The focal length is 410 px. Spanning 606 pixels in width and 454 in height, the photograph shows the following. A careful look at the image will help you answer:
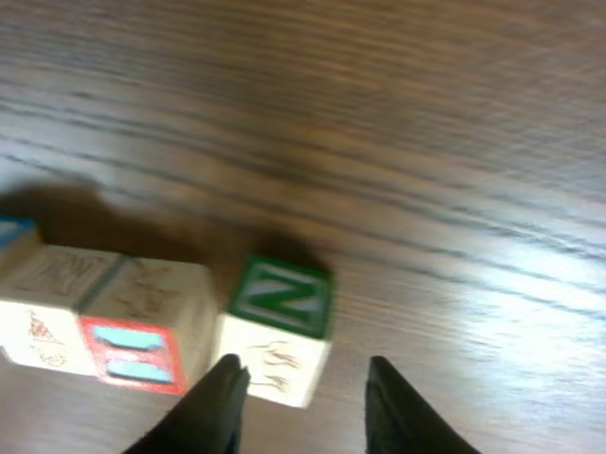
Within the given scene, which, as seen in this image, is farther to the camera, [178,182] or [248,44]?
[178,182]

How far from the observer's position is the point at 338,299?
0.453 feet

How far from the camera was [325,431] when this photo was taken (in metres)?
0.18

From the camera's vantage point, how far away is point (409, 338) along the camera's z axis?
14.2 centimetres

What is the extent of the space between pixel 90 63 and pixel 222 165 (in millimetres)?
44

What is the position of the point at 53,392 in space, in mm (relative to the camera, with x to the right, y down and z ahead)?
(-119, 79, 193)

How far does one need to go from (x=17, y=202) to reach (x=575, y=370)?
0.20 m

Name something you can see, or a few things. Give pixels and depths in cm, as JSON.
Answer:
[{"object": "red-framed block", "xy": [135, 353], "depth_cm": 12.1}]

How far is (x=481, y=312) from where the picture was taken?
5.19 inches

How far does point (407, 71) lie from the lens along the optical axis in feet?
0.33

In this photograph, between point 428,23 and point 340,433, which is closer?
point 428,23

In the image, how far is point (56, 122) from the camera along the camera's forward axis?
0.395 feet

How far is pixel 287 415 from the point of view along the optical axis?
0.572 ft

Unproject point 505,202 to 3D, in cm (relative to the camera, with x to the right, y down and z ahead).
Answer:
(5.6, -0.7, 11.2)

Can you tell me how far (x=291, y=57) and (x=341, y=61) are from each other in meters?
0.01

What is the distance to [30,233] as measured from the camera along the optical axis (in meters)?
0.14

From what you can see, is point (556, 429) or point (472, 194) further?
point (556, 429)

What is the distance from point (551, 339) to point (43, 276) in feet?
0.54
